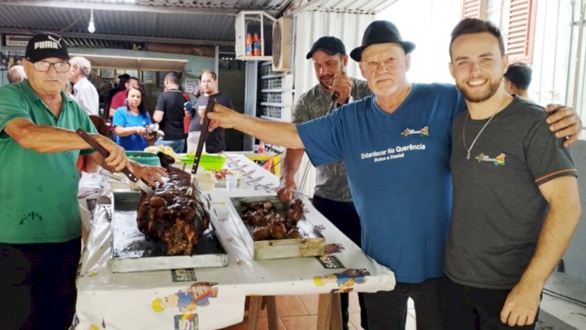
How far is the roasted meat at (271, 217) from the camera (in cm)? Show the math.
Opposite edges: (240, 217), (302, 215)
Actual size ≈ 29.8 cm
Size in the image = √((302 − 240)² + (217 − 215)²) = 62 px
Focal length ≈ 480 px
Distance from the camera = focal length × actual size ÷ size in the image = 480 × 29.8 ÷ 62 = 230.7 cm
